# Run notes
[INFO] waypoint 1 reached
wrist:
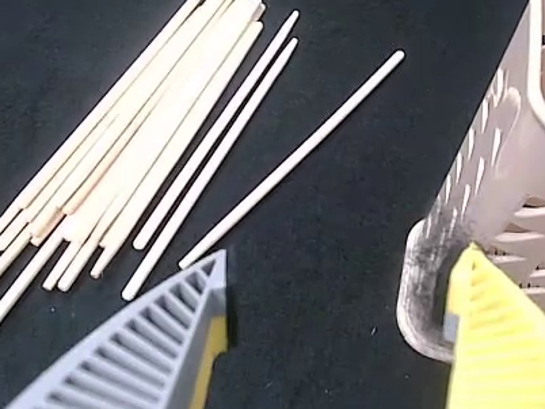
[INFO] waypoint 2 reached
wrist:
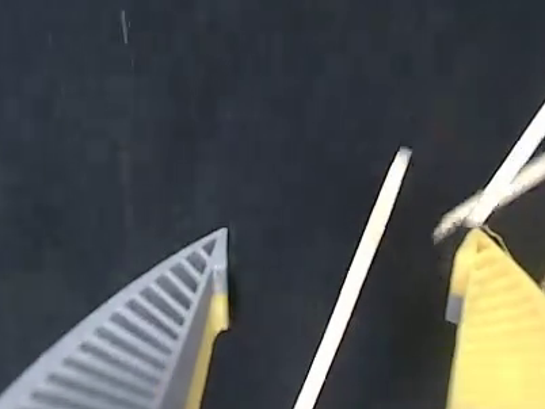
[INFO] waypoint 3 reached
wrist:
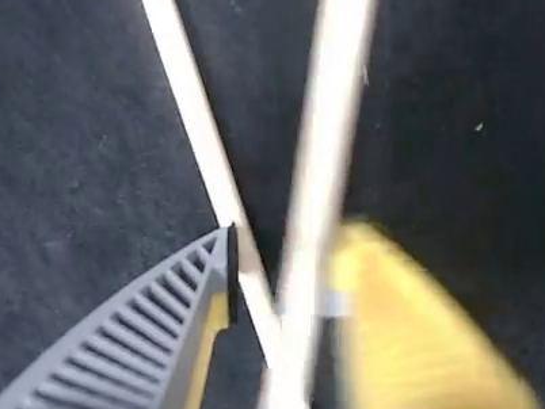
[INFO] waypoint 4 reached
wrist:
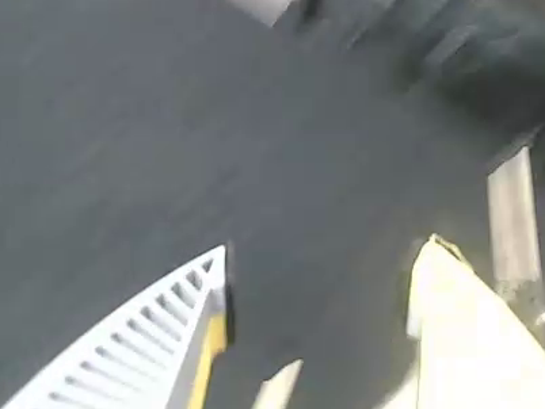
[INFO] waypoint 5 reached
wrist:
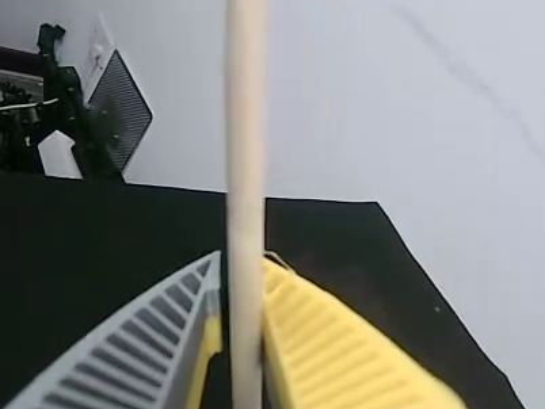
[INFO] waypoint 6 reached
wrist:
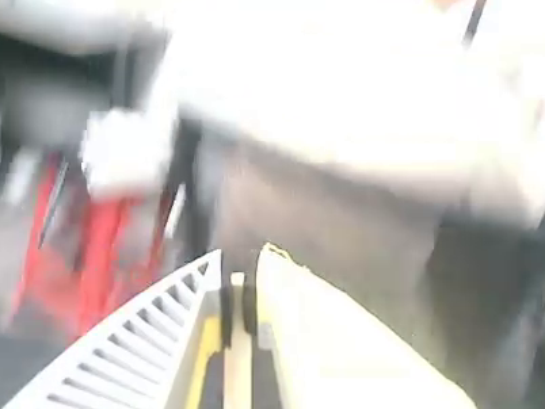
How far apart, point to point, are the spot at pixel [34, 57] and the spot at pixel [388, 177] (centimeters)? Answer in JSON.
{"answer_cm": 134.2}
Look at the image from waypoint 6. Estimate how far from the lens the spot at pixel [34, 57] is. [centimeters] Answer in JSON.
{"answer_cm": 169.9}
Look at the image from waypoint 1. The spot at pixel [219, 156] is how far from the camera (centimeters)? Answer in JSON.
{"answer_cm": 32.5}
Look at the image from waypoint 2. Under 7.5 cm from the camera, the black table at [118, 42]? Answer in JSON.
{"answer": false}
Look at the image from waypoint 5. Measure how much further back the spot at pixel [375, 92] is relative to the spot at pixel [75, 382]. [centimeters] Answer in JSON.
{"answer_cm": 84.4}
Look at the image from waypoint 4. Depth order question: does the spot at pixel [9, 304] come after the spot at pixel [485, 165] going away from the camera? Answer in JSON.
{"answer": false}
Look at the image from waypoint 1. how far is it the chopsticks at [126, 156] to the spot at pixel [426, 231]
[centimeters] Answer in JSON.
{"answer_cm": 15.6}
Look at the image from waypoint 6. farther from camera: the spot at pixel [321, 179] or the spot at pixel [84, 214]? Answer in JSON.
{"answer": "spot at pixel [84, 214]"}
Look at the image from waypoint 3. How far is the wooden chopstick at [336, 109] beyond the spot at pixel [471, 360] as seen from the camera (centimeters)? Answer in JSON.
{"answer_cm": 2.1}
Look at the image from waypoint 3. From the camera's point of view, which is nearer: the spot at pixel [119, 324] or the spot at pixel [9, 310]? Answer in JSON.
{"answer": "spot at pixel [119, 324]"}
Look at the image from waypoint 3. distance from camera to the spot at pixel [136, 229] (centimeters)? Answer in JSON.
{"answer_cm": 12.9}
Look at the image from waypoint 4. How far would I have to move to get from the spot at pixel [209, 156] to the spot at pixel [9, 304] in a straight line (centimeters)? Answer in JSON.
{"answer_cm": 17.6}
